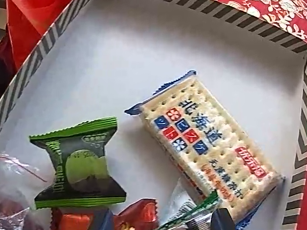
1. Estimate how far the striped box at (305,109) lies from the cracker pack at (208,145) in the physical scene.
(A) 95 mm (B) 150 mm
(A) 95 mm
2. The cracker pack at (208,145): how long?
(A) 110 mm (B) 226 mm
(A) 110 mm
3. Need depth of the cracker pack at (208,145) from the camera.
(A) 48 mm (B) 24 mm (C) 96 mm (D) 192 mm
(D) 192 mm
